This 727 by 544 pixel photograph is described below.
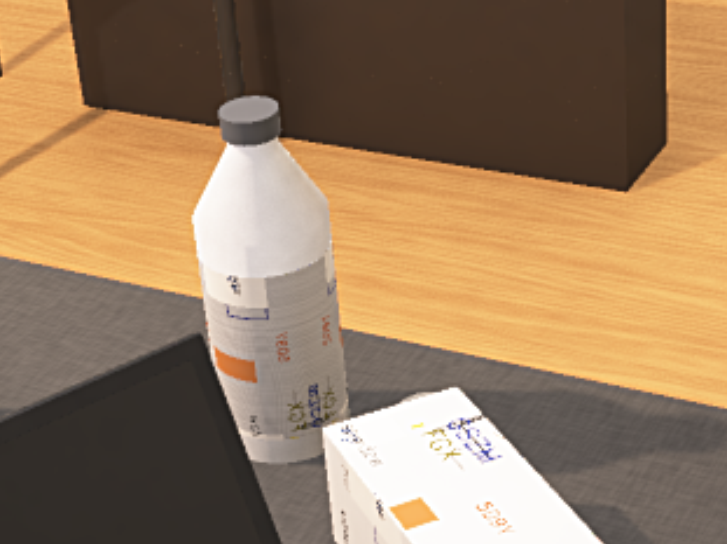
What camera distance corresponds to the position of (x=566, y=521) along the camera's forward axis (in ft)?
3.019

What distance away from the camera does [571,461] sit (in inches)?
42.30

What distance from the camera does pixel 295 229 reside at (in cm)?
102.8

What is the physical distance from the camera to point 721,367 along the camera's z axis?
2.351 metres
